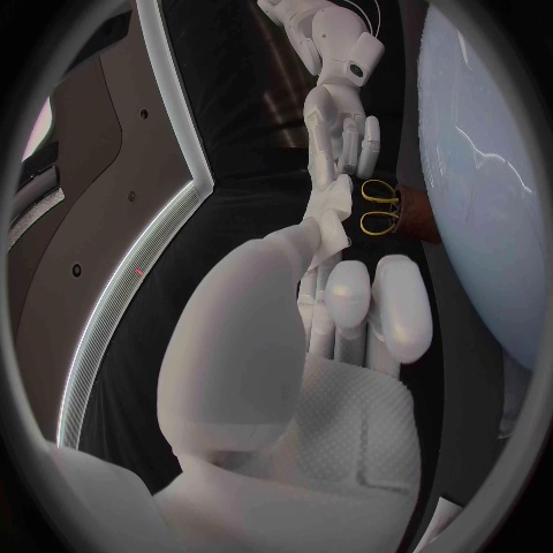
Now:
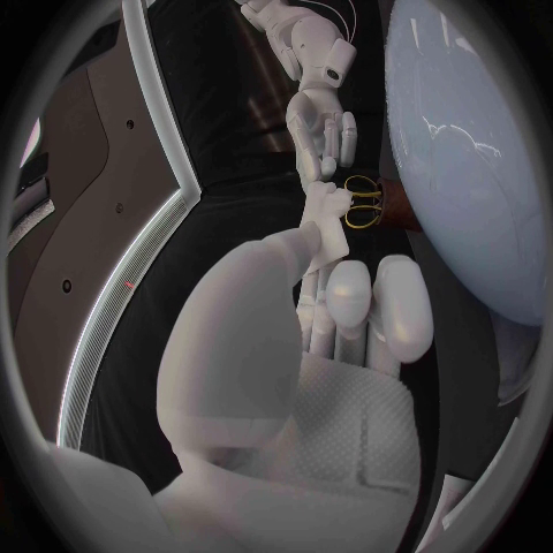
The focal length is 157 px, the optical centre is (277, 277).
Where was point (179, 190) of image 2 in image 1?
[191, 181]
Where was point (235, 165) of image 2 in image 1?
[249, 159]
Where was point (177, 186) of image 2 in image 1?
[190, 176]
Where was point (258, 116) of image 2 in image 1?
[273, 111]
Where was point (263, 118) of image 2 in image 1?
[278, 112]
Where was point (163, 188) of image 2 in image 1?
[176, 178]
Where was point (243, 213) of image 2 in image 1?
[256, 208]
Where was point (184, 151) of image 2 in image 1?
[198, 142]
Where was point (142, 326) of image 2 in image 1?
[150, 314]
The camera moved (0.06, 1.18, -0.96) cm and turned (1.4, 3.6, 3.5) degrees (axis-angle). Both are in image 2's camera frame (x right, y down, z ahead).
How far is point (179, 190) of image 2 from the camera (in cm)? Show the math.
Same point in image 1: (191, 181)
Lens distortion: too large to triangulate
Estimated depth ≈ 125.0 cm
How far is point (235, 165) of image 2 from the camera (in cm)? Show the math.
Same point in image 1: (249, 159)
Lens distortion: too large to triangulate
Estimated depth ≈ 124.9 cm
